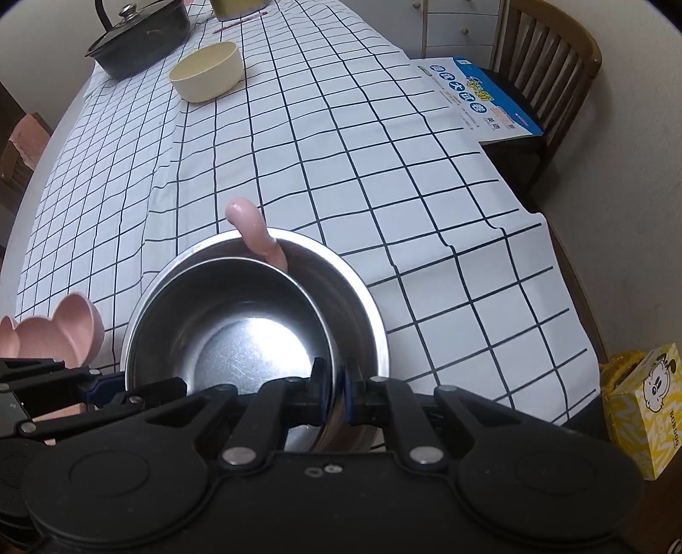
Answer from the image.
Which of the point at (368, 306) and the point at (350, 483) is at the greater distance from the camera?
The point at (368, 306).
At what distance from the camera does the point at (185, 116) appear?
36.6 cm.
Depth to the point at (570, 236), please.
83.6 cm.
